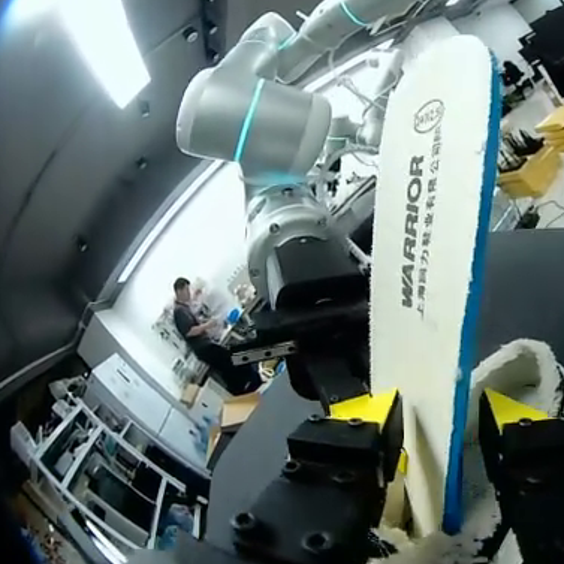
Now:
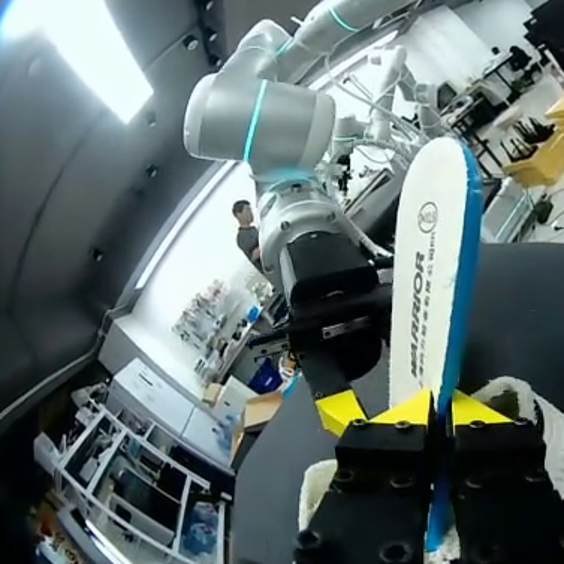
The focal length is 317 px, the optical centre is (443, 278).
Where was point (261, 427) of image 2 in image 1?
[237, 427]
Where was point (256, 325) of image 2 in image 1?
[236, 327]
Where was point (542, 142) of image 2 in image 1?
[531, 155]
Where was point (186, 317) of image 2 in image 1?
[166, 315]
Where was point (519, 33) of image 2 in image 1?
[514, 48]
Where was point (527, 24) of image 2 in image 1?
[522, 40]
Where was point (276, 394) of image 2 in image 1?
[254, 395]
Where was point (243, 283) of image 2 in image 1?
[225, 284]
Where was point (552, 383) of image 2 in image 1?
[560, 356]
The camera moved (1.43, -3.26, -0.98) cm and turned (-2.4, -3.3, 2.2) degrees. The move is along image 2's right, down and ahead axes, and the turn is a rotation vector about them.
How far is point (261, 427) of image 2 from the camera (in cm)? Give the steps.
Match in image 1: (237, 427)
Lens distortion: too large to triangulate
Depth by eye ≈ 105.3 cm
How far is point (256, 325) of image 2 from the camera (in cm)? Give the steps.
Match in image 1: (236, 327)
Lens distortion: too large to triangulate
Depth by eye ≈ 378.3 cm
